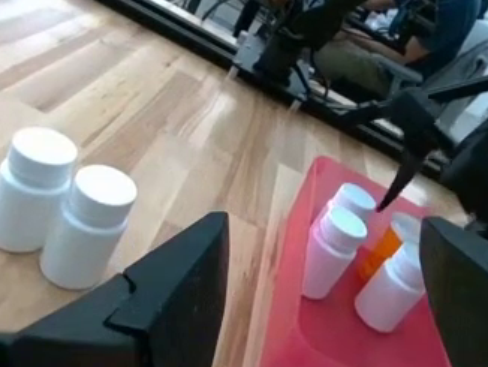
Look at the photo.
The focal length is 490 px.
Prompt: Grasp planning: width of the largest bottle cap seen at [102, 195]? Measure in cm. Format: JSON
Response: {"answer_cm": 3.4}

